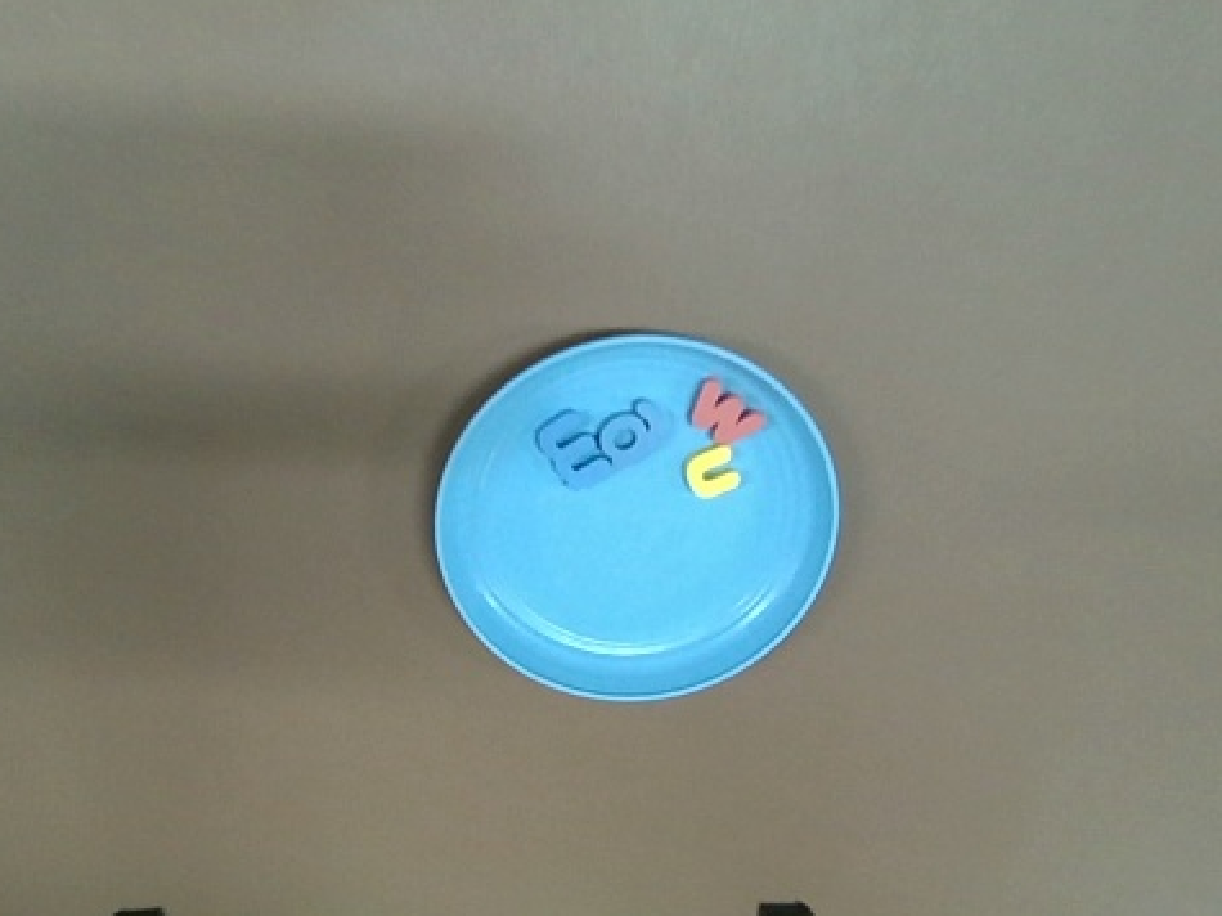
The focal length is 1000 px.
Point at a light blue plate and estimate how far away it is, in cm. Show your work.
Location: (616, 585)
Endpoints: (436, 517), (837, 517)
Apparent size = 837 - 436 = 401 px
True size ~ 19.7 cm
Distance = focal length * true size / apparent size = 1000 * 19.7 / 401 = 49.1 cm
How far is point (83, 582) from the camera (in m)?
0.53
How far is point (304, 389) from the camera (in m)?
0.48
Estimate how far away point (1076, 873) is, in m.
0.62
